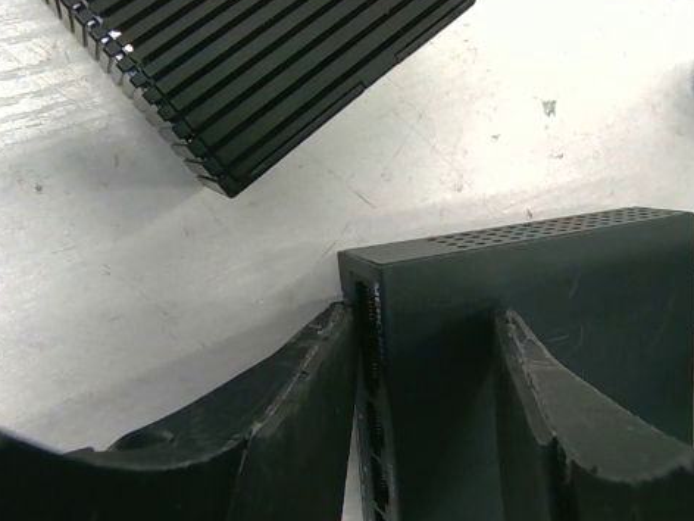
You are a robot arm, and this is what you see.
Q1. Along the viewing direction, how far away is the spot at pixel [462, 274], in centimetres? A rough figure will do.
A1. 14

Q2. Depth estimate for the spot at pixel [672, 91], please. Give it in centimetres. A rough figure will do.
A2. 19

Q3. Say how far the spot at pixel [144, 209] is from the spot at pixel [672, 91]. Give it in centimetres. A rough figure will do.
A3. 16

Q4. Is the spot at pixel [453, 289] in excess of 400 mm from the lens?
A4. No

